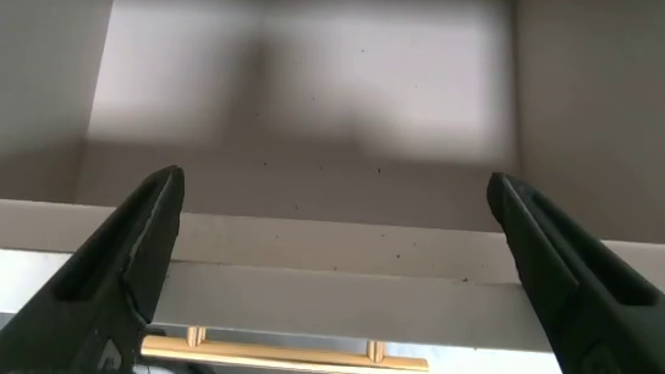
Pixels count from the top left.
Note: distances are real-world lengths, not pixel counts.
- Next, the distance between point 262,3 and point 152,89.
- 11.4 cm.
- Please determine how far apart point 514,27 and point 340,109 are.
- 15.5 cm.
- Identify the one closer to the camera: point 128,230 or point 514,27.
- Point 128,230.
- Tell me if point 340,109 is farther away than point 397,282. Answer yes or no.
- Yes.
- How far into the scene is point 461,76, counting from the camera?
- 32.4 cm.
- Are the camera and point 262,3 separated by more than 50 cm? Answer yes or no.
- No.
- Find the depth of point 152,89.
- 31.6 cm.
